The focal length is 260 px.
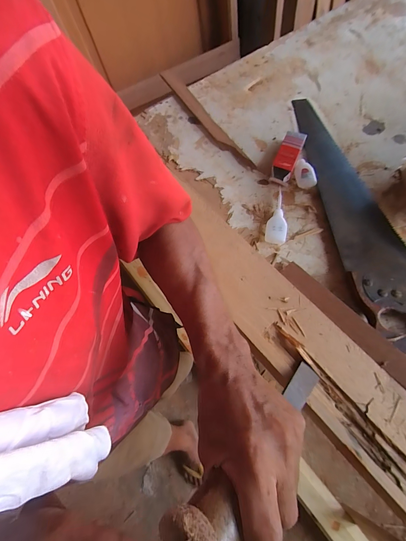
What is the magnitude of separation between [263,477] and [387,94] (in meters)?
0.77

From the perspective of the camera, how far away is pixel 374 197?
0.48 metres

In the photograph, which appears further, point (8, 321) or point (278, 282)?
point (278, 282)

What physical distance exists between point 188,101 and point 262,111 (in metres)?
0.18

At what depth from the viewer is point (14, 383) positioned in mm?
162

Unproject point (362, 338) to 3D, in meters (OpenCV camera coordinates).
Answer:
(0.216, 0.092, 0.350)

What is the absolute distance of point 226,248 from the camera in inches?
15.63

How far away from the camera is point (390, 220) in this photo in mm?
452

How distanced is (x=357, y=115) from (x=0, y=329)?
2.357 ft

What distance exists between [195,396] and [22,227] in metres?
1.15

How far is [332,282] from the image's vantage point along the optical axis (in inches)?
16.35

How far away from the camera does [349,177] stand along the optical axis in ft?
1.64

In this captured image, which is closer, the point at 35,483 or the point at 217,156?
the point at 35,483

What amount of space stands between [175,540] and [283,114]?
69.3 cm

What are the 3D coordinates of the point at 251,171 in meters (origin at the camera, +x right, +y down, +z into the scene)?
(0.097, -0.197, 0.515)

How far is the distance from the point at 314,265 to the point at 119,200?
1.123 feet

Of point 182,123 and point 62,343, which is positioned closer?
point 62,343

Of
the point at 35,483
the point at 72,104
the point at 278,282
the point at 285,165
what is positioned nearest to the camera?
the point at 72,104

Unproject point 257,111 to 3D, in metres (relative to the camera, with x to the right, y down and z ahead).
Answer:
(0.124, -0.361, 0.588)

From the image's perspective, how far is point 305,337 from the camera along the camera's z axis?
34.2 cm

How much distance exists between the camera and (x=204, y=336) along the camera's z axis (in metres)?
0.26

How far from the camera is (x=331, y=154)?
517 millimetres

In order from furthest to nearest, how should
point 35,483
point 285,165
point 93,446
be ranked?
point 285,165
point 93,446
point 35,483
